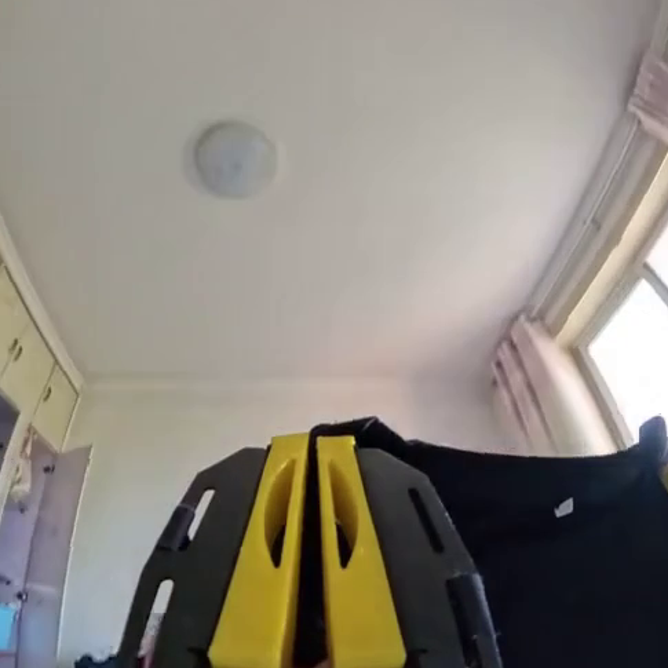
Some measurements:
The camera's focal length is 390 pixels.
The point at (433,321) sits 308.6cm from the camera.
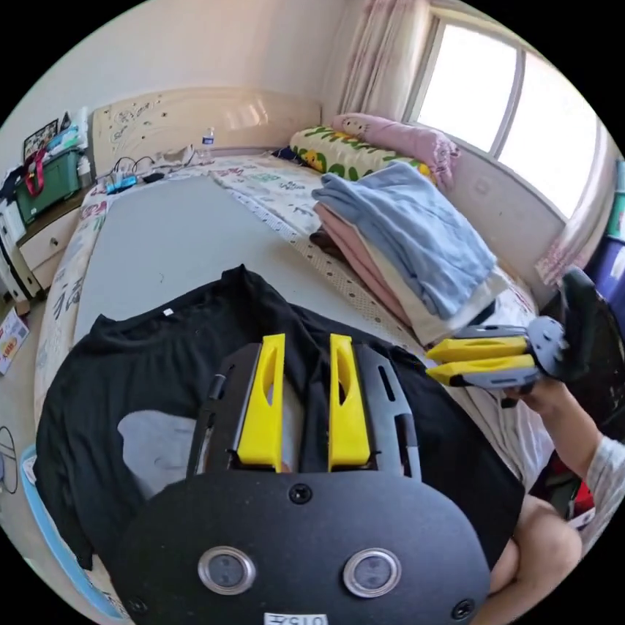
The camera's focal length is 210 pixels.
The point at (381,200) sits 38.5cm from the camera.
